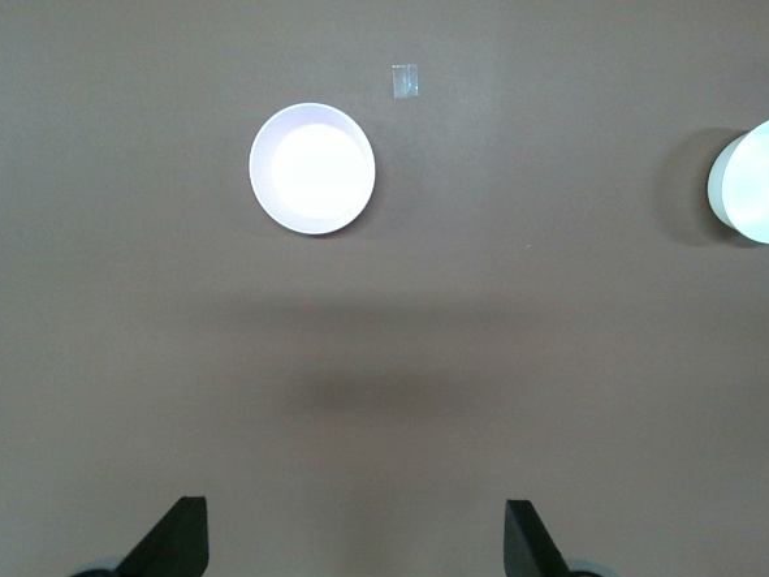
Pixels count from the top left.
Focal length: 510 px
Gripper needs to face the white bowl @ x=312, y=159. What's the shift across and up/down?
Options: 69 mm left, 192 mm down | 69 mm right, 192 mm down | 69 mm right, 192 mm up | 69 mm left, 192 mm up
69 mm left, 192 mm up
